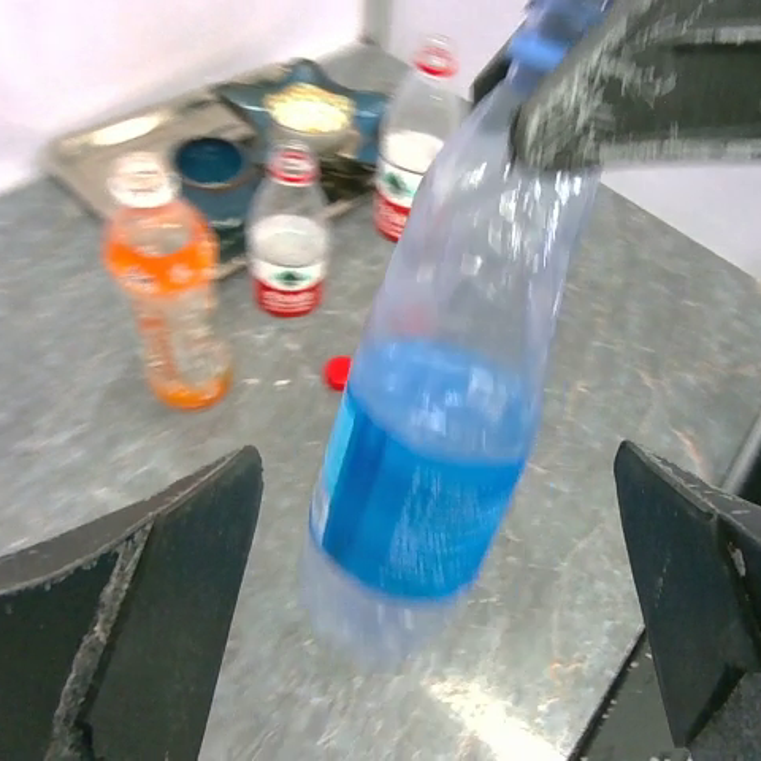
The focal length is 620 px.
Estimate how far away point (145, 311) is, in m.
0.400
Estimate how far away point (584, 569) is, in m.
0.489
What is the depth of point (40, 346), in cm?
51.3
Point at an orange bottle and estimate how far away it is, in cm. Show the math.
Position in the image: (159, 241)
Opposite edges: (127, 294), (216, 262)
Apparent span = sqrt((216 - 127)^2 + (294 - 262)^2) = 95 px
Physical span: about 5.8 cm
Depth = focal length * physical span / apparent span = 620 * 5.8 / 95 = 37.9 cm
